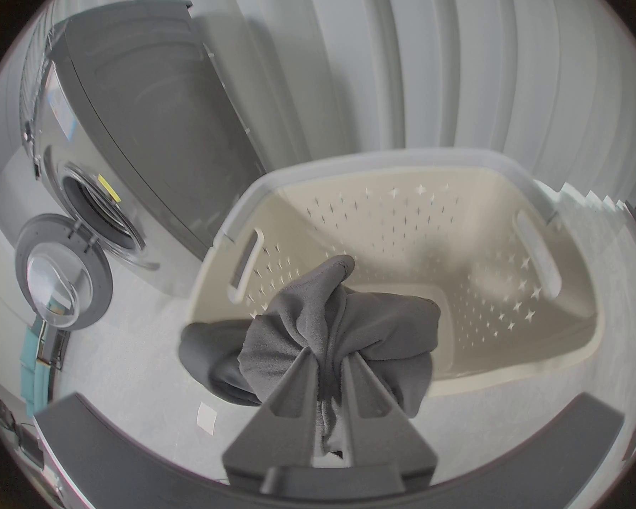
am i right that pixel (252, 125) is further from camera than pixel (456, 194)
Write 1 for yes and 0 for no.
=> 1
am i right that pixel (244, 262) is further from camera than pixel (409, 241)
Write 1 for yes and 0 for no.
=> 0
am i right that pixel (488, 181) is further from camera than pixel (473, 342)
Write 1 for yes and 0 for no.
=> 0
If you measured straight from pixel (409, 241) to pixel (239, 129) with a ruler, what would you get? Reply in plain English.
=> My estimate is 543 mm.
At what distance from the camera does pixel (239, 129) appear? Reply in plain English.
=> That's 450 mm.
Please compute the straight-line distance between pixel (244, 262) and pixel (456, 194). Reply in plain English.
=> Roughly 333 mm in a straight line.
